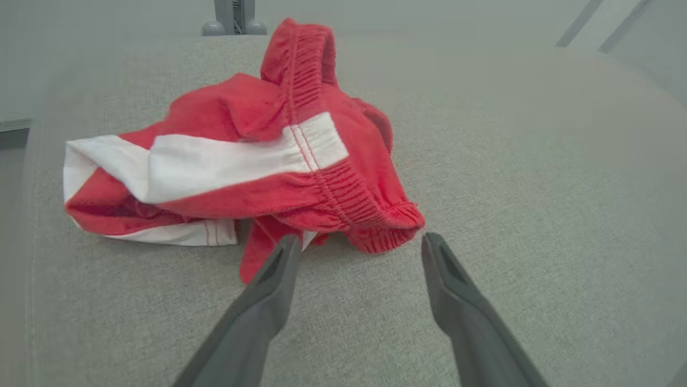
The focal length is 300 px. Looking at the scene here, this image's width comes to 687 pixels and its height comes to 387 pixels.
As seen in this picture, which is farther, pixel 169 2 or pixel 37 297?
pixel 169 2

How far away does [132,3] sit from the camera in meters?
0.496

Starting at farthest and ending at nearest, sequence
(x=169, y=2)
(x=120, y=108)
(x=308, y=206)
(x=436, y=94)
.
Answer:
(x=169, y=2)
(x=436, y=94)
(x=120, y=108)
(x=308, y=206)

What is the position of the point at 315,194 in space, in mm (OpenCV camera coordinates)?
(-11, 0, 120)

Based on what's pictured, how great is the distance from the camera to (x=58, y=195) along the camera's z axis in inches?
6.78

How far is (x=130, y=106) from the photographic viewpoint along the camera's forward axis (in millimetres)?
209

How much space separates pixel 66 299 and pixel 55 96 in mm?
155

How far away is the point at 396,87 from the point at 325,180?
19.0cm

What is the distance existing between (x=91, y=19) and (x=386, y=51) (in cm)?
49.5

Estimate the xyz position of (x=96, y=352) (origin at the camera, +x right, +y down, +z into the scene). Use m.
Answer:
(-0.109, 0.070, 0.134)

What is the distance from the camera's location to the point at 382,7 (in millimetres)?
690

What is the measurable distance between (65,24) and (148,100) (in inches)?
16.47

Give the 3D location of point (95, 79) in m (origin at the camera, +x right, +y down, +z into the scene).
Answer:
(-0.182, -0.083, 0.222)

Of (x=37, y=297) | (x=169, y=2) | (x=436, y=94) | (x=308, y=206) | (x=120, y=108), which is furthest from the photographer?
(x=169, y=2)

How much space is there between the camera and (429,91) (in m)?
0.284

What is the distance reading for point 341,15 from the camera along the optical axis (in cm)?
67.4

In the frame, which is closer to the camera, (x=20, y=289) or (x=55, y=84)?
(x=20, y=289)

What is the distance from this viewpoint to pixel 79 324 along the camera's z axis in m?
0.139

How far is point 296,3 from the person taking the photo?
2.015 ft

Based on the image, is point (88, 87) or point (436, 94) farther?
point (436, 94)

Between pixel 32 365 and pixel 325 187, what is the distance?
152mm

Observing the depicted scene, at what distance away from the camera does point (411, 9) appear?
28.55 inches

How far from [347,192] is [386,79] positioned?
0.196 m
